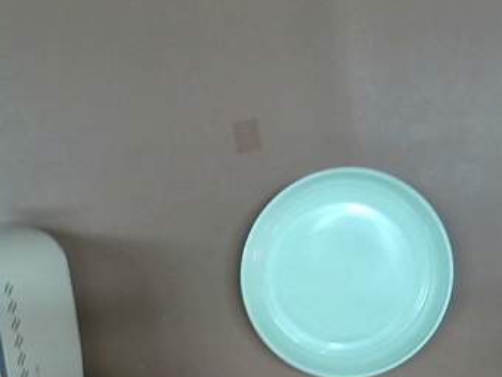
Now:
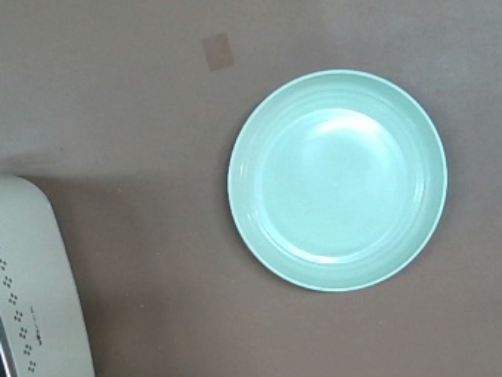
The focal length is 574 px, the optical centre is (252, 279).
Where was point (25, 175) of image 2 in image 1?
[46, 228]
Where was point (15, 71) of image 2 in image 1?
[51, 130]
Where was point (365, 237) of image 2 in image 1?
[367, 328]
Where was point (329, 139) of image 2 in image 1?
[344, 231]
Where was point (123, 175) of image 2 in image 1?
[140, 240]
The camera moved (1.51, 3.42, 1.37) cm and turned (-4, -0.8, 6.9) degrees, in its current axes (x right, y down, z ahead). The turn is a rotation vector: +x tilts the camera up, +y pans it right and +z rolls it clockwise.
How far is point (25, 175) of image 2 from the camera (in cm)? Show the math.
Same point in image 1: (46, 228)
Lens distortion: small
With the camera's turn undone = (46, 228) rotated by (4, 0.8, -6.9) degrees = (47, 213)
Parallax in y = 213 - 175 = 38 px
Pixels from centre = 213 - 279 = -66 px
Depth = (focal length * move down - pixels from centre * move ahead) / parallax = (574 * 3.42 - (-66) * 1.37) / 38 = (1963.08 - (-90.42)) / 38 = 2053.5 / 38 = 54.0 cm
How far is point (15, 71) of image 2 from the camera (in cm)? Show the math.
Same point in image 1: (51, 130)
Lens distortion: small
With the camera's turn undone = (51, 130) rotated by (4, 0.8, -6.9) degrees = (37, 113)
Parallax in y = 113 - 71 = 42 px
Pixels from centre = 113 - 279 = -166 px
Depth = (focal length * move down - pixels from centre * move ahead) / parallax = (574 * 3.42 - (-166) * 1.37) / 42 = (1963.08 - (-227.42)) / 42 = 2190.5 / 42 = 52.2 cm
